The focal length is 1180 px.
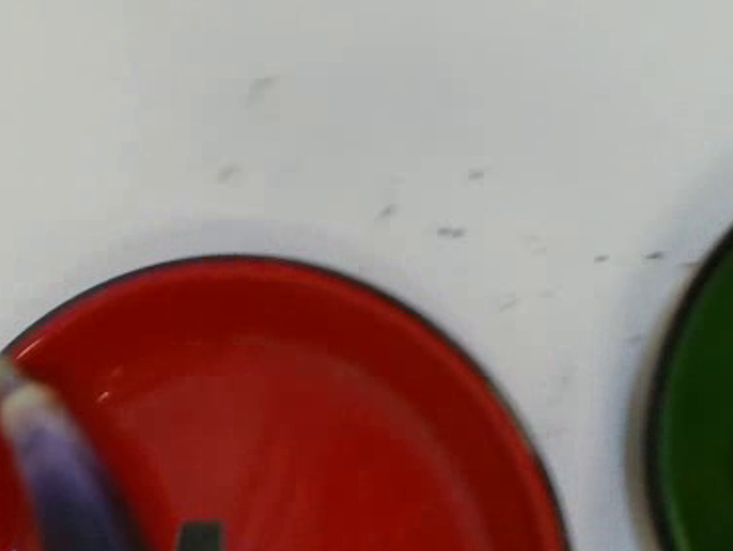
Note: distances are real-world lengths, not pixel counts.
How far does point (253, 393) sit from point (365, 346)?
48mm

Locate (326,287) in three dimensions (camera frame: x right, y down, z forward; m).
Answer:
(-0.014, 0.004, 0.416)

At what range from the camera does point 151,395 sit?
442 millimetres

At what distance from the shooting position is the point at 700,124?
43.8 cm

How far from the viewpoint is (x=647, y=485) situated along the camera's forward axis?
1.247 feet

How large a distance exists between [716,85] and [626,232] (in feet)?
0.202

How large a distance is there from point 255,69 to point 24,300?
0.434 ft

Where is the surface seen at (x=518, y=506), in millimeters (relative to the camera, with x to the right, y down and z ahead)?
(49, 75, 386)

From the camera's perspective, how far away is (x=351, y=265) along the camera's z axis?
44.9 cm

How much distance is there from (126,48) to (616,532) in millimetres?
275

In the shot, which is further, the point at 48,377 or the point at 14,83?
the point at 14,83

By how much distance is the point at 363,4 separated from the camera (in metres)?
0.480

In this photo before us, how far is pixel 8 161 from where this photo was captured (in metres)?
0.492

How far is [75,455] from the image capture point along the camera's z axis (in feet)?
1.340

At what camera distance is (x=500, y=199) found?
44.5 centimetres

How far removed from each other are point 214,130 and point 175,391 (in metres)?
0.109

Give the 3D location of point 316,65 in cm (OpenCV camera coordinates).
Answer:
(-2.0, -8.3, 47.6)

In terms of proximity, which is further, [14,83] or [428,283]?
[14,83]

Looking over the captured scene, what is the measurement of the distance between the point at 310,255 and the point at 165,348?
0.215 ft

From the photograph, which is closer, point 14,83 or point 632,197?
point 632,197

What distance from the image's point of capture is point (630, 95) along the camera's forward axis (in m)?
0.446
